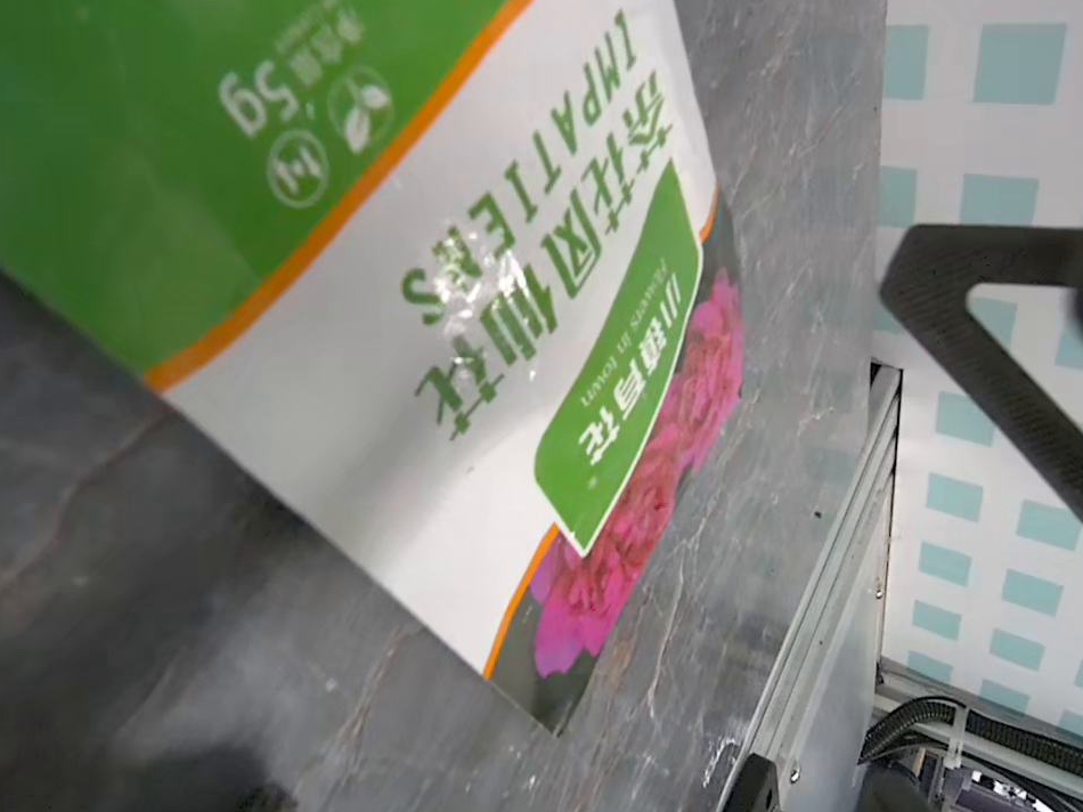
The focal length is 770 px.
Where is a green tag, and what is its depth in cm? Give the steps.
Position in the image: (597, 432)
Edge pixels: (558, 517), (692, 225)
Size in the image = sqrt((692 - 558)^2 + (517 - 225)^2) = 321 px
Actual size: about 6.4 cm
Depth = focal length * actual size / size in the image = 770 * 6.4 / 321 = 15.4 cm
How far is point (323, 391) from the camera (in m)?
0.089
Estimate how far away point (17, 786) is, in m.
0.071
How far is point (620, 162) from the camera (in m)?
0.129
